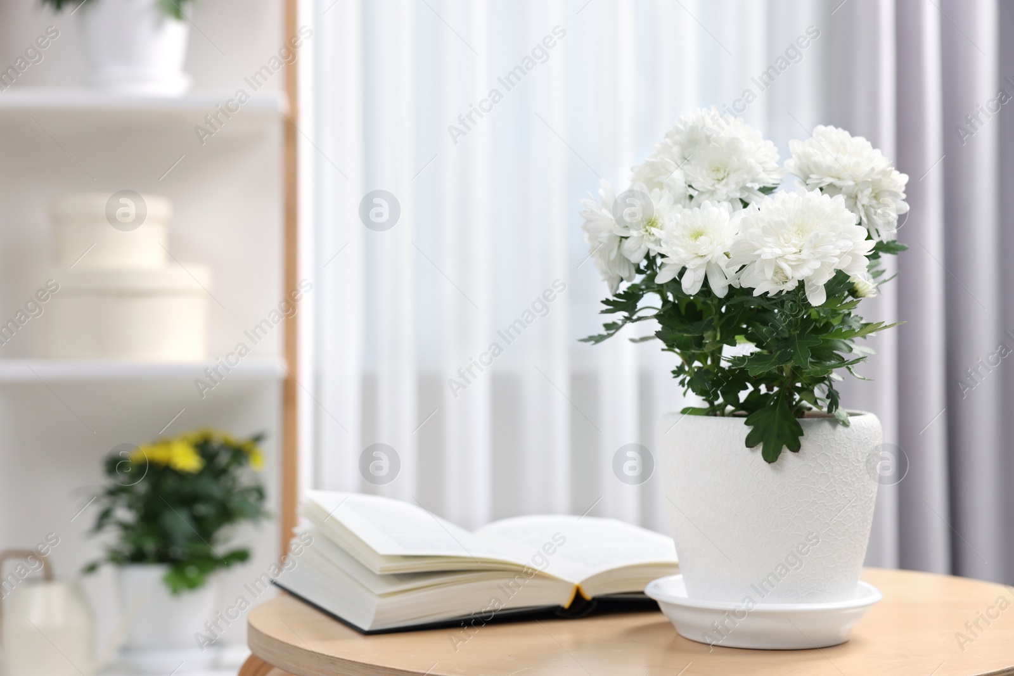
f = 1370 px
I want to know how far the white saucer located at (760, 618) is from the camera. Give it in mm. 833 mm
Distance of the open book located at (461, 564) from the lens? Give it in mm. 915 mm
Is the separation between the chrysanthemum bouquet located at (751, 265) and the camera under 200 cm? yes
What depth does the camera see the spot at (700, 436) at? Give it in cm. 85.6 cm
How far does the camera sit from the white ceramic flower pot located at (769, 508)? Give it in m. 0.834 m
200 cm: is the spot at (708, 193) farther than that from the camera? no
